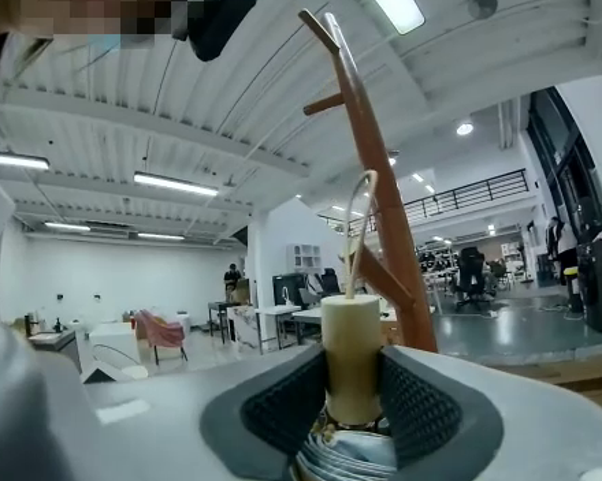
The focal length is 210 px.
- further back: the handle near column 355, row 353 or pixel column 289, row 226: pixel column 289, row 226
- depth of the stand near column 391, row 207 (m): 0.17
- closer to camera (pixel column 519, row 159 vs pixel column 364, row 360): pixel column 364, row 360
- the stand near column 391, row 207 to the handle near column 355, row 353 dist (m): 0.13
- pixel column 214, row 228 z-depth (m): 5.39
- distance pixel column 289, row 226 to pixel column 303, row 276 (m): 1.66
- less depth (pixel column 394, row 291 vs pixel column 270, row 324): pixel column 394, row 291
- camera-to-pixel column 303, row 276 distance (m): 3.67
